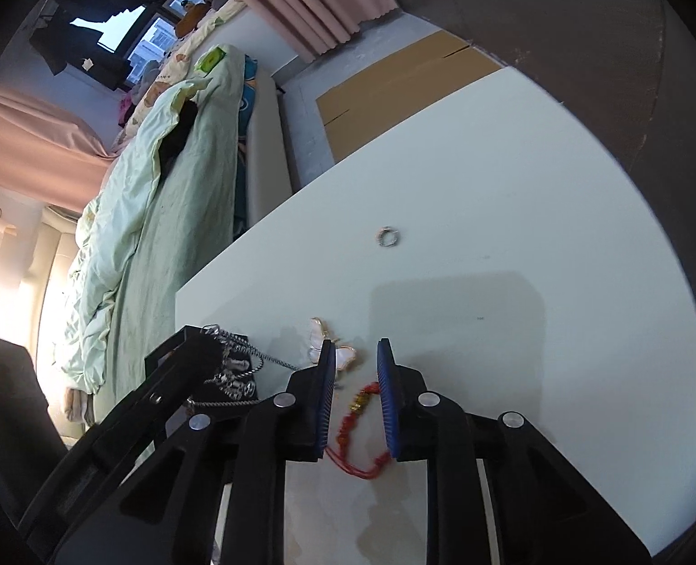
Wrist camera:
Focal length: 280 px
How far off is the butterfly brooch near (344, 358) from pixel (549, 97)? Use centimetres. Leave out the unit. 23
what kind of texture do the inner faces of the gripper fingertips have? fine blue ridges
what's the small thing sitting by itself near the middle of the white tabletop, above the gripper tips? a silver-coloured ring
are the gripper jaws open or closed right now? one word Open
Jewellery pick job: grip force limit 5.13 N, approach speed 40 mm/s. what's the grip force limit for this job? The grip force limit is 5.13 N.
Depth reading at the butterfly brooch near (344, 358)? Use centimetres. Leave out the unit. 17
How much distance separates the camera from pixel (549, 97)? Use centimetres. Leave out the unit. 12
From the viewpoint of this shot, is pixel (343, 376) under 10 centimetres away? nope
